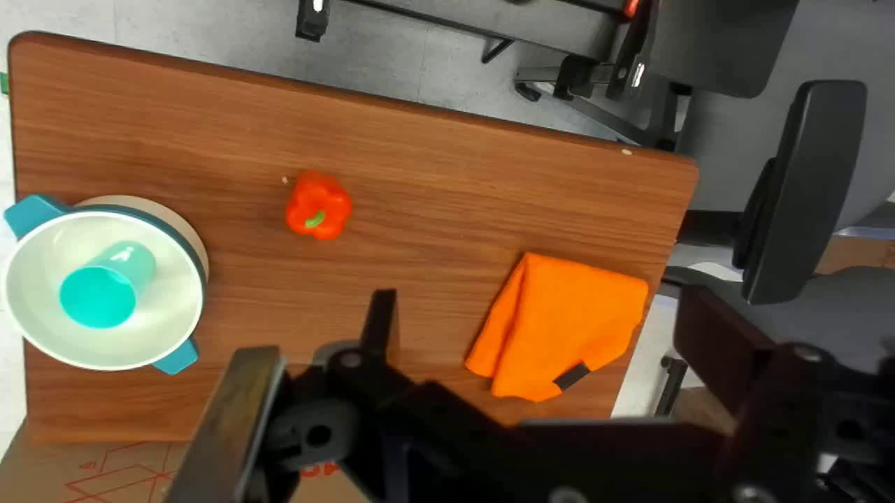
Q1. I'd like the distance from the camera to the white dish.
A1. 41.2 centimeters

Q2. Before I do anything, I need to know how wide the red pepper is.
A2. 4.6 centimeters

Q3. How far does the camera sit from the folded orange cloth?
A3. 51.1 centimeters

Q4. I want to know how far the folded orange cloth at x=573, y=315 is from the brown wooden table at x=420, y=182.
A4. 20.4 centimeters

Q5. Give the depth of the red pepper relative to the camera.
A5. 37.7 centimeters

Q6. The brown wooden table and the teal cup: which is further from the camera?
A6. the brown wooden table

